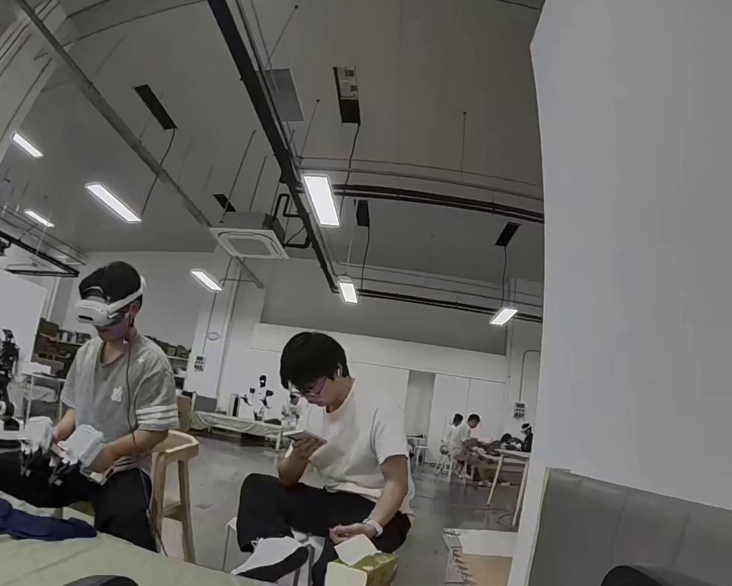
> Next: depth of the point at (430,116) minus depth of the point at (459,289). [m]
-4.06
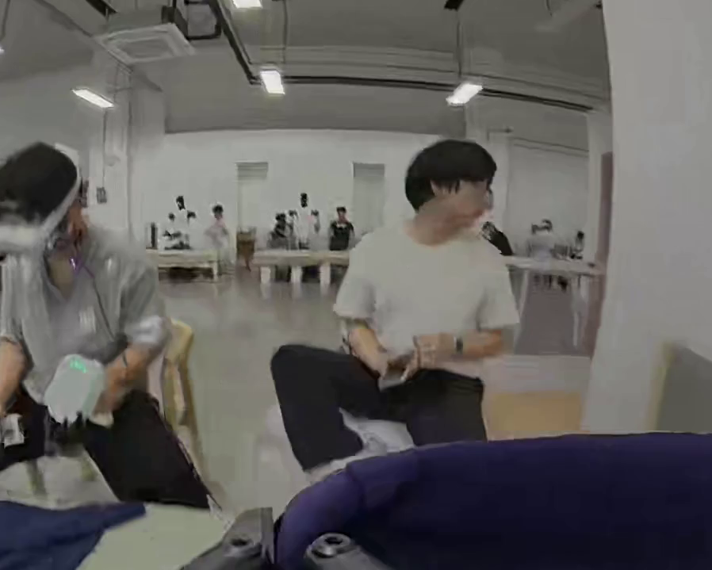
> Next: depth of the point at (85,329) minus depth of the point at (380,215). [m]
-7.79
